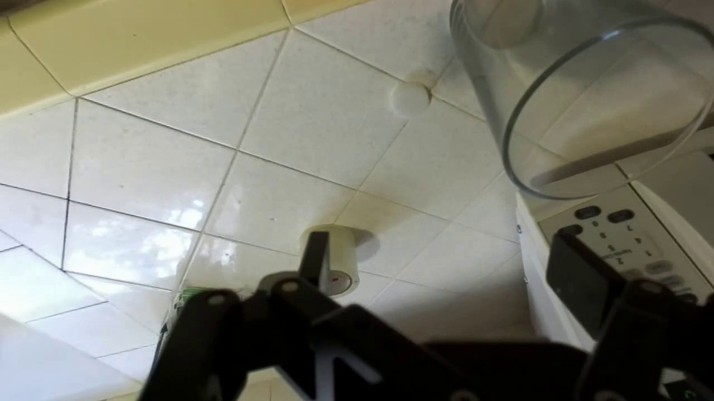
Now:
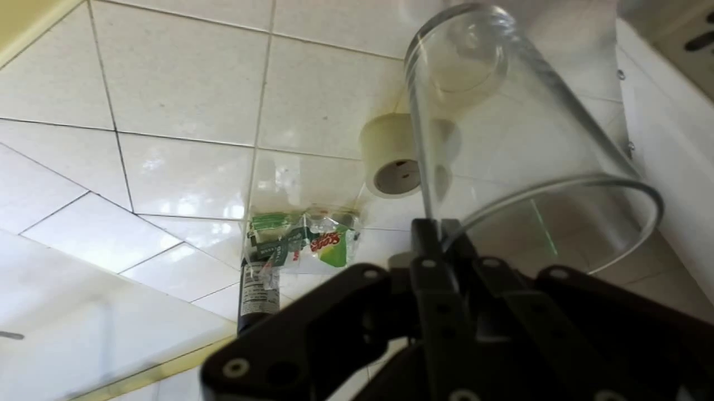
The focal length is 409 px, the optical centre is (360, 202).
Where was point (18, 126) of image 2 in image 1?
out of view
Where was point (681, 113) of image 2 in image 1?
hidden
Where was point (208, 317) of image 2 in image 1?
[111, 373]
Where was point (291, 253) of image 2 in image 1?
hidden
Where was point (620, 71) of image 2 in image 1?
[518, 226]
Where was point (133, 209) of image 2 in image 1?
[62, 266]
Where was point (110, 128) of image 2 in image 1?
[63, 196]
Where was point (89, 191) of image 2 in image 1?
[21, 245]
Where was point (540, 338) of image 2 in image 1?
on the gripper
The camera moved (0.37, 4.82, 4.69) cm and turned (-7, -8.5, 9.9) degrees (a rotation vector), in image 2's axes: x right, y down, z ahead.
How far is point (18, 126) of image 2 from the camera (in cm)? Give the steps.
Match in image 1: out of view, so can't triangulate
Depth by eye ≈ 31.2 cm
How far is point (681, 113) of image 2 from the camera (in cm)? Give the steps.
Match in image 1: hidden, so can't triangulate
Depth by eye ≈ 26.0 cm
